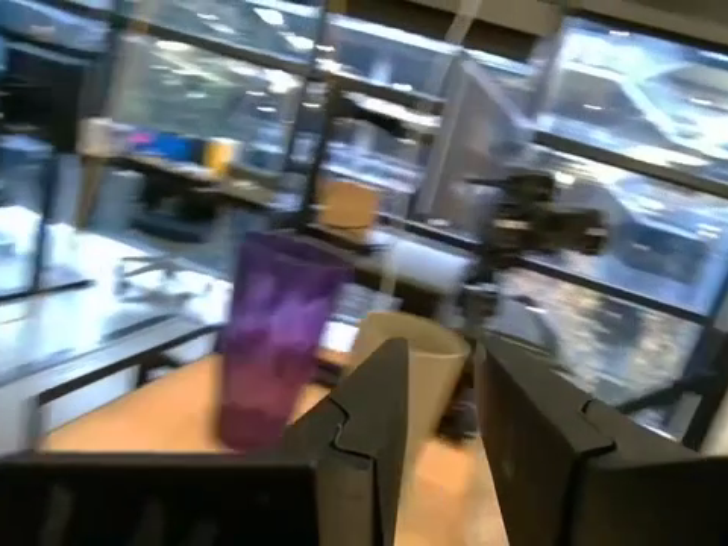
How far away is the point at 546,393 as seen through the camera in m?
0.075

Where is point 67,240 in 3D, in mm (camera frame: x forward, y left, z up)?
(3268, 1900, 208)

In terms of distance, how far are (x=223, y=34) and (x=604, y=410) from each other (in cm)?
389.5

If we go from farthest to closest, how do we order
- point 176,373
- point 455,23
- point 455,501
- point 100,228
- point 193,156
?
point 100,228, point 455,23, point 193,156, point 176,373, point 455,501

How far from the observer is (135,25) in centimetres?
351.7

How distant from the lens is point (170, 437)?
14.49 inches

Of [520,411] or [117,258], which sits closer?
[520,411]

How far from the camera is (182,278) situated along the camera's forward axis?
3.430m

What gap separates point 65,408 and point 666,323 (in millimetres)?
3736

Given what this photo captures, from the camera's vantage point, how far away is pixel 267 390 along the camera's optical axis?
364 mm

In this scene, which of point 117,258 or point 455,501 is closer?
point 455,501

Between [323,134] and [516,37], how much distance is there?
7.809 feet

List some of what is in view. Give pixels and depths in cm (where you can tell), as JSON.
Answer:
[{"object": "cup", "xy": [414, 373]}, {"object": "tumbler", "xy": [275, 342], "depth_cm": 35.0}]

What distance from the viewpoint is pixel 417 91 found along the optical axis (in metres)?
3.227

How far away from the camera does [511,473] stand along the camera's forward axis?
0.076 meters

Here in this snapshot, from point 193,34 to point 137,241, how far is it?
4.890 feet

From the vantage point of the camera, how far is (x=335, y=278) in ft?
1.156

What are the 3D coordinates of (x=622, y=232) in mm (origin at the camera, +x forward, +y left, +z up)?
(3221, -1761, 273)
